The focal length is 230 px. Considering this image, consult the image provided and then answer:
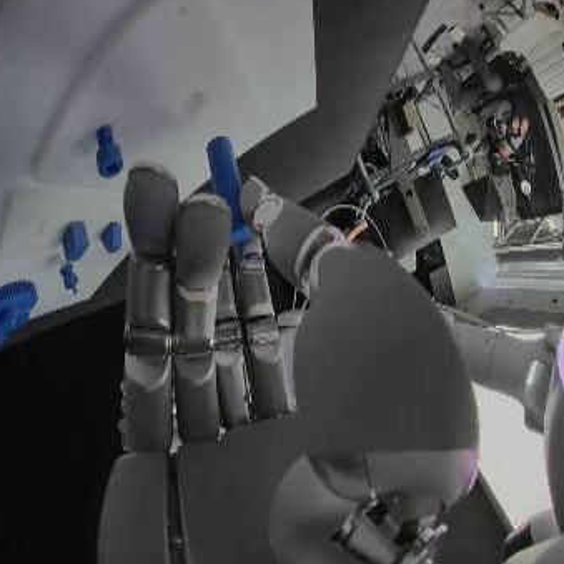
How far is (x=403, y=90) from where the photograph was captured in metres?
0.867

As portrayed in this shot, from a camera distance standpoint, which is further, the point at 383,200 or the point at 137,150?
the point at 383,200

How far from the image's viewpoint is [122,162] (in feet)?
0.297

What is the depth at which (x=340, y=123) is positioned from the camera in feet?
0.861

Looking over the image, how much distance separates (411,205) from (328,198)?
19.43 inches

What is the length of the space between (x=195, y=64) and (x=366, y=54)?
0.472 feet

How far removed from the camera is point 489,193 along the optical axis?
1716mm

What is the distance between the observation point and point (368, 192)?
40.96 inches

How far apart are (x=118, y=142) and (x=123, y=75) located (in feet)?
0.136

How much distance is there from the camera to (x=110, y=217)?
0.518 ft

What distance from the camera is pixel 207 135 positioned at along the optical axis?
6.03 inches

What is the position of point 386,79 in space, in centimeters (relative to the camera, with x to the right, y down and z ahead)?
(11.5, -18.3, 19.5)

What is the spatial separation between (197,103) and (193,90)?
0.011 metres

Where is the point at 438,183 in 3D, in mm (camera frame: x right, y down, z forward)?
(831, -424, 978)

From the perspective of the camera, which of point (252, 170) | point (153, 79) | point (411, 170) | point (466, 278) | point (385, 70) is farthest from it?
point (466, 278)

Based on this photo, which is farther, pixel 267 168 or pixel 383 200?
pixel 383 200

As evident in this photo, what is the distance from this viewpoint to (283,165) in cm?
30.5

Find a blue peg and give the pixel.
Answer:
(222, 170)
